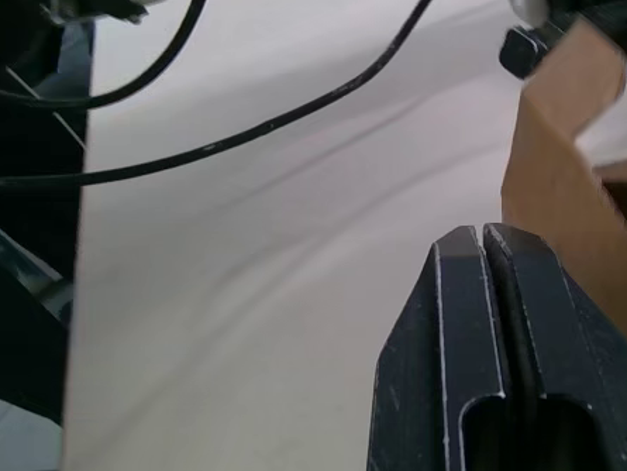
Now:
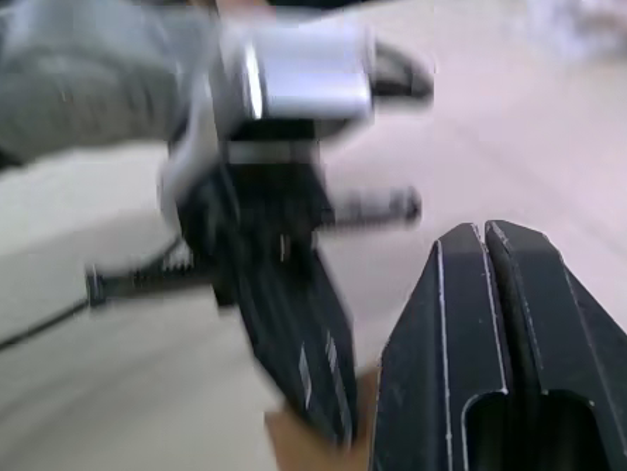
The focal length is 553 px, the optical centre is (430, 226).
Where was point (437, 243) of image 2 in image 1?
on the gripper
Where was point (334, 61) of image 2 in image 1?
out of view
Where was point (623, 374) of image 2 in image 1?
on the gripper
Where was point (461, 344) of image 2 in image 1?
on the gripper
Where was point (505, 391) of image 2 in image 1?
on the gripper
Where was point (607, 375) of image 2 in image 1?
on the gripper
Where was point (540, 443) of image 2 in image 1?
on the gripper
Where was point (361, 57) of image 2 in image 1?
out of view
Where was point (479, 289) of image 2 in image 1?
on the gripper
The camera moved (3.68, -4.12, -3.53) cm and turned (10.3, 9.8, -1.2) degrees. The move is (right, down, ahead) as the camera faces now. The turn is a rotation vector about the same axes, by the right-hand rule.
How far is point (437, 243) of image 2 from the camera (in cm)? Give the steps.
In image 1: it moves with the camera, so can't triangulate
Depth by eye: about 8.2 cm
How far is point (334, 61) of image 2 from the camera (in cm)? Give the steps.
In image 1: out of view, so can't triangulate
Depth by eye: about 16.6 cm
